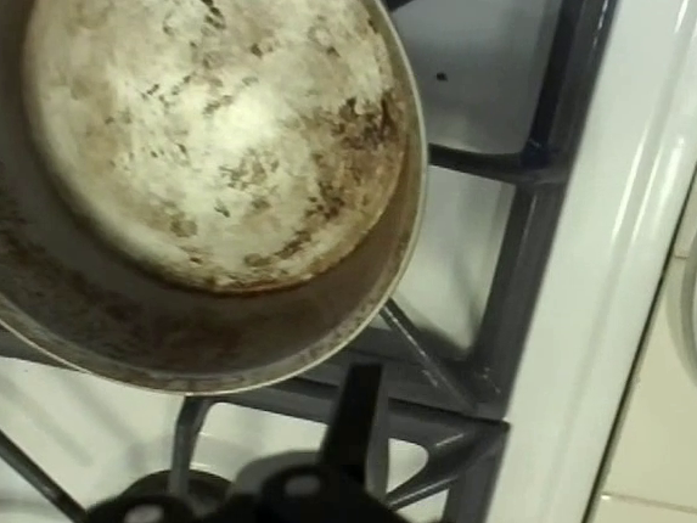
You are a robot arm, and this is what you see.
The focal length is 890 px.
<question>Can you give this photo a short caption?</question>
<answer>Stained pan on a gas stove</answer>
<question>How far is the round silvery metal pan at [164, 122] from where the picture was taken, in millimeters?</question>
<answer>The z-distance from the camera to the round silvery metal pan at [164, 122] is 323 mm.</answer>
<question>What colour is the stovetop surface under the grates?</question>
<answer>White</answer>
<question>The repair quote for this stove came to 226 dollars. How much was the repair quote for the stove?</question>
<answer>The repair quote was 226 dollars.</answer>
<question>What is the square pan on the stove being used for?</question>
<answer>The pan on the stove is actually round, and it looks empty apart from stains.</answer>
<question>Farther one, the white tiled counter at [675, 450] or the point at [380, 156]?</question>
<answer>In this photo, of the white tiled counter at [675, 450] and the point at [380, 156], the more distant one is the white tiled counter at [675, 450].</answer>
